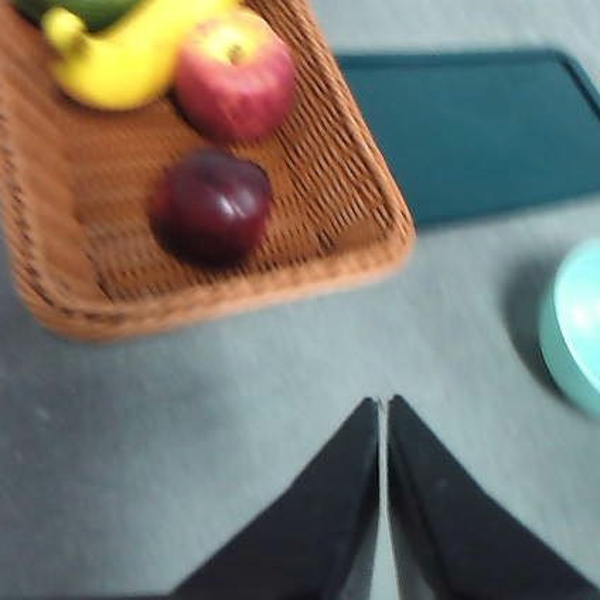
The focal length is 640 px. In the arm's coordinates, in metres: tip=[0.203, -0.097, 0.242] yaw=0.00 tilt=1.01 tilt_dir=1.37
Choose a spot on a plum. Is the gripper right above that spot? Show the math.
Plum: at (212, 204)
Going straight down, the gripper lands at: (247, 597)
Gap right in the picture ≈ -0.045 m
Gap up in the picture ≈ 0.163 m
Picture right, in the arm's axes = (cos(yaw), sin(yaw)) = (cos(0.00), sin(0.00)) = (1.000, 0.000)
Picture up, in the arm's axes = (-sin(yaw), cos(yaw)) = (0.000, 1.000)
Move = gap right × picture right + gap up × picture up = -0.045 × (1.000, 0.000) + 0.163 × (0.000, 1.000) = (-0.045, 0.163) m
Goal = tip + move = (0.203, -0.097) + (-0.045, 0.163) = (0.158, 0.066) m
Distance to move = √((-0.045)² + 0.163²) = 0.169 m
Lined up (within 0.02 m)? 0.169 ≥ 0.02, so no
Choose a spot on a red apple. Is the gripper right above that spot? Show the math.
Red apple: at (235, 74)
Going straight down, the gripper lands at: (247, 597)
Gap right in the picture ≈ -0.046 m
Gap up in the picture ≈ 0.245 m
Picture right, in the arm's axes = (cos(yaw), sin(yaw)) = (cos(0.00), sin(0.00)) = (1.000, 0.000)
Picture up, in the arm's axes = (-sin(yaw), cos(yaw)) = (0.000, 1.000)
Move = gap right × picture right + gap up × picture up = -0.046 × (1.000, 0.000) + 0.245 × (0.000, 1.000) = (-0.046, 0.245) m
Goal = tip + move = (0.203, -0.097) + (-0.046, 0.245) = (0.157, 0.148) m
Distance to move = √((-0.046)² + 0.245²) = 0.249 m
Lined up (within 0.02 m)? 0.249 ≥ 0.02, so no
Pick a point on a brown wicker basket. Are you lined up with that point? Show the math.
Brown wicker basket: at (48, 176)
Going straight down, the gripper lands at: (247, 597)
Gap right in the picture ≈ -0.127 m
Gap up in the picture ≈ 0.180 m
Picture right, in the arm's axes = (cos(yaw), sin(yaw)) = (cos(0.00), sin(0.00)) = (1.000, 0.000)
Picture up, in the arm's axes = (-sin(yaw), cos(yaw)) = (0.000, 1.000)
Move = gap right × picture right + gap up × picture up = -0.127 × (1.000, 0.000) + 0.180 × (0.000, 1.000) = (-0.127, 0.180) m
Goal = tip + move = (0.203, -0.097) + (-0.127, 0.180) = (0.076, 0.083) m
Distance to move = √((-0.127)² + 0.180²) = 0.220 m
Lined up (within 0.02 m)? 0.220 ≥ 0.02, so no
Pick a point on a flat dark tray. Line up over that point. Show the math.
Flat dark tray: at (487, 130)
Going straight down, the gripper lands at: (247, 597)
Gap right in the picture ≈ 0.149 m
Gap up in the picture ≈ 0.334 m
Picture right, in the arm's axes = (cos(yaw), sin(yaw)) = (cos(0.00), sin(0.00)) = (1.000, 0.000)
Picture up, in the arm's axes = (-sin(yaw), cos(yaw)) = (0.000, 1.000)
Move = gap right × picture right + gap up × picture up = 0.149 × (1.000, 0.000) + 0.334 × (0.000, 1.000) = (0.149, 0.334) m
Goal = tip + move = (0.203, -0.097) + (0.149, 0.334) = (0.352, 0.237) m
Distance to move = √(0.149² + 0.334²) = 0.366 m
Lined up to begin with (within 0.02 m)? 0.366 ≥ 0.02, so no
